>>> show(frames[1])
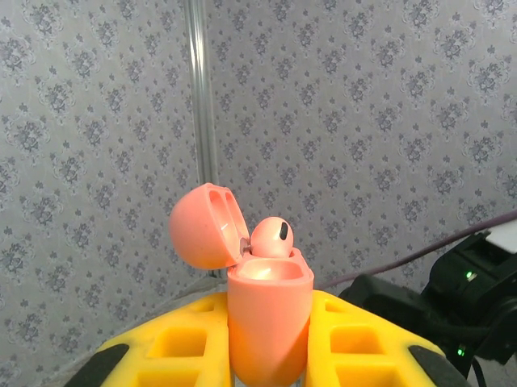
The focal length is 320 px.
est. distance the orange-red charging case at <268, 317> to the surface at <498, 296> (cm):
24.6
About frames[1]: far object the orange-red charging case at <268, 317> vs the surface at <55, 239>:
surface at <55, 239>
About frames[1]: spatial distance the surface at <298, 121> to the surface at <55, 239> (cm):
57.5
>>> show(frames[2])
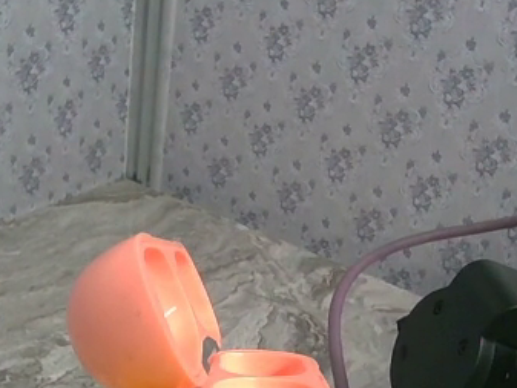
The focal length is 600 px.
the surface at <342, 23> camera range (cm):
75.8
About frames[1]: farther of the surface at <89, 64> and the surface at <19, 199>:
surface at <89, 64>
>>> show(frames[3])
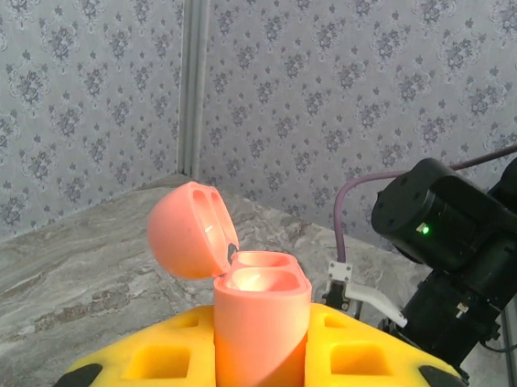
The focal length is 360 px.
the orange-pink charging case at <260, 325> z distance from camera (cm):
7.0
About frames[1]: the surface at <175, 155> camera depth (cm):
82.6
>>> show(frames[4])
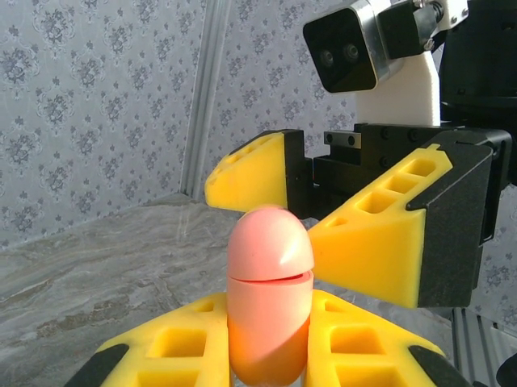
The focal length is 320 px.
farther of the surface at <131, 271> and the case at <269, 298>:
surface at <131, 271>
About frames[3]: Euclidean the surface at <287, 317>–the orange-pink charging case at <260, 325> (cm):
0.6
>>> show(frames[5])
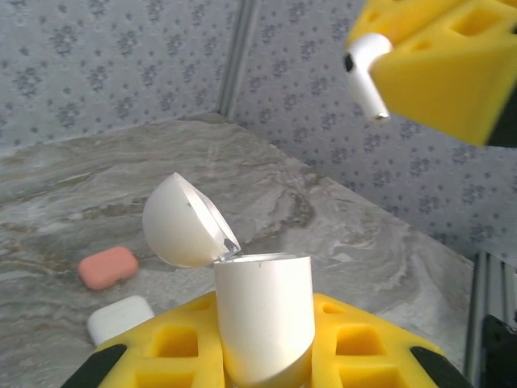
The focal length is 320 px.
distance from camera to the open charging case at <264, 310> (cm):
5.9
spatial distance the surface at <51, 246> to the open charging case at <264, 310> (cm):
41.2
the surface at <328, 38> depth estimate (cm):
72.3
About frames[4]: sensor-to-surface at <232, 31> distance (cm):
78.7
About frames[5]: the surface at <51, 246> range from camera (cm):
38.2
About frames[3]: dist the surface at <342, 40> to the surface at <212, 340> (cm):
71.8
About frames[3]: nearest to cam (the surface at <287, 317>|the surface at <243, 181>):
surface at <287, 317>
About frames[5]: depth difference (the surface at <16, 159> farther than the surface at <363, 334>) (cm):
42.0
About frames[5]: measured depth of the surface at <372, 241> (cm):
58.7
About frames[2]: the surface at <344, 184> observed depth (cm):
80.8
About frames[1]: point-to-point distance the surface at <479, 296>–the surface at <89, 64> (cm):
69.7
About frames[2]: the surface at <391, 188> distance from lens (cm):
77.7
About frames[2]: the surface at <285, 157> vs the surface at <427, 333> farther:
surface at <285, 157>
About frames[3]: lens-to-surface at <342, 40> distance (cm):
69.1
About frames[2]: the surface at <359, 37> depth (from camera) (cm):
75.1
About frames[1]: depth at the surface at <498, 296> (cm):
23.4
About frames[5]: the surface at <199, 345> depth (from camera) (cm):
6.1
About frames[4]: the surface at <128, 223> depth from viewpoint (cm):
68.7
